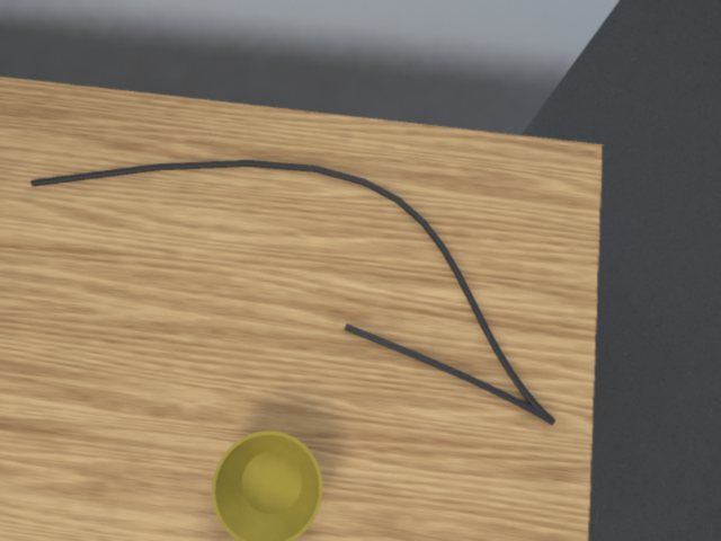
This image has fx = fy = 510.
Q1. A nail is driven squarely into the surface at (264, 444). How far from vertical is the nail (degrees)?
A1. 53

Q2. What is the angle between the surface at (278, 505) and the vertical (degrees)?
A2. 89

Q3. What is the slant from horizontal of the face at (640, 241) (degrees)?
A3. 0

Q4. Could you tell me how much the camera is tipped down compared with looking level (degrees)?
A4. 80

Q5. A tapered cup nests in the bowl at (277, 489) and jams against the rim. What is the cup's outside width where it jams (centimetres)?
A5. 8.5

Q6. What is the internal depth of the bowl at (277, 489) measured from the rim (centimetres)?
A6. 2.3

